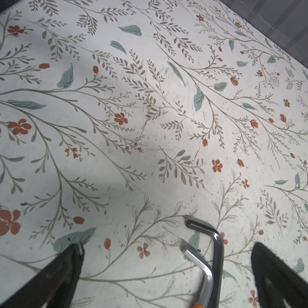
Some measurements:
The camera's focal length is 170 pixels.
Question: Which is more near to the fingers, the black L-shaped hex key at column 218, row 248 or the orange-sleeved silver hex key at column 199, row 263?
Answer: the orange-sleeved silver hex key

